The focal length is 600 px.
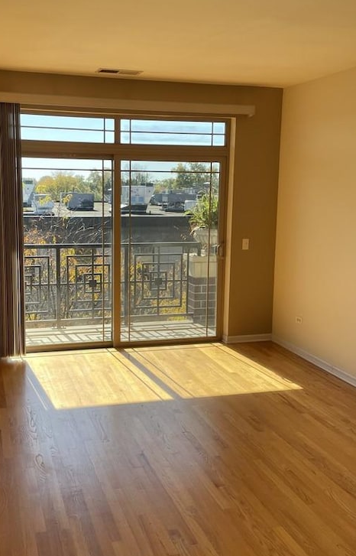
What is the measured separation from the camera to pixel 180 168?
19.9 feet

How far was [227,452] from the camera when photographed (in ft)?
12.7

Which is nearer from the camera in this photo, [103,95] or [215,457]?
[215,457]

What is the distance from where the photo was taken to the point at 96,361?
5.69 metres

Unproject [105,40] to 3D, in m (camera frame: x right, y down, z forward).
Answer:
(-0.50, -1.61, 4.10)

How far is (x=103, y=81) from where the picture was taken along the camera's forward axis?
559 centimetres

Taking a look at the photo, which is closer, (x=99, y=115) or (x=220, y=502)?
(x=220, y=502)

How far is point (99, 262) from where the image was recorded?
5.97 meters

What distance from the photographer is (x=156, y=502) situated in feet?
10.7

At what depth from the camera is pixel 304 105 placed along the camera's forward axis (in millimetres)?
5738

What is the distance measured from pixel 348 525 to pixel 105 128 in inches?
163

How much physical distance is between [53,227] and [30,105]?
1.13 m

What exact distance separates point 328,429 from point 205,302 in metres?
2.43

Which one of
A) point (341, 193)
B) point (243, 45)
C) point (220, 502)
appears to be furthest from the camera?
point (341, 193)

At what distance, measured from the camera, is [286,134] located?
611 cm

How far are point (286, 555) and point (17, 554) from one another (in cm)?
125

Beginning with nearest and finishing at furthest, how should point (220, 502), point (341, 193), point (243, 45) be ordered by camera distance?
point (220, 502) → point (243, 45) → point (341, 193)

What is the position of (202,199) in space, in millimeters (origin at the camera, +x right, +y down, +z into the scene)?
(249, -813, 6205)

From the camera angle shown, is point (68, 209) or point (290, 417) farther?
point (68, 209)

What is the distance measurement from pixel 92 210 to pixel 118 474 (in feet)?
9.77

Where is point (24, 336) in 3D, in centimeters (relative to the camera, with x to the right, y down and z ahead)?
(-145, 55, 574)

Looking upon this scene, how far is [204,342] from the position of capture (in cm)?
645

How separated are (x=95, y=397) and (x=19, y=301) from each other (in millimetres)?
1379
